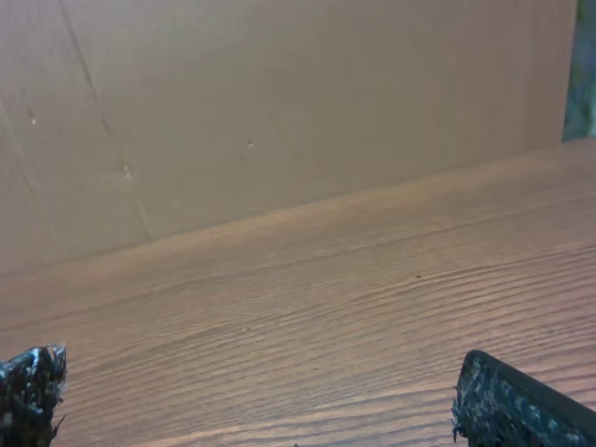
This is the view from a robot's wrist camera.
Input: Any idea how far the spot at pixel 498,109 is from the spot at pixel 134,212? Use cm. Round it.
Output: 58 cm
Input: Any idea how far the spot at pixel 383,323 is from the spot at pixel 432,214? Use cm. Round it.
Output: 21 cm
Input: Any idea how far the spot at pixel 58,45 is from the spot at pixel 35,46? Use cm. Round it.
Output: 3 cm
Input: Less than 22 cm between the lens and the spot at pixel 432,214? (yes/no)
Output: no
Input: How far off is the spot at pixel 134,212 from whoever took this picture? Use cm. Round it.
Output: 62 cm
